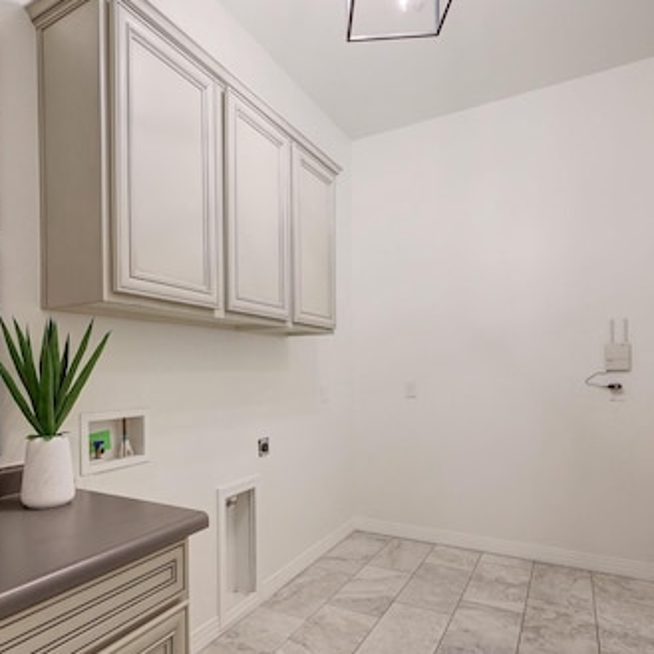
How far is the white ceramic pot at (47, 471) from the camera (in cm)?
118.8
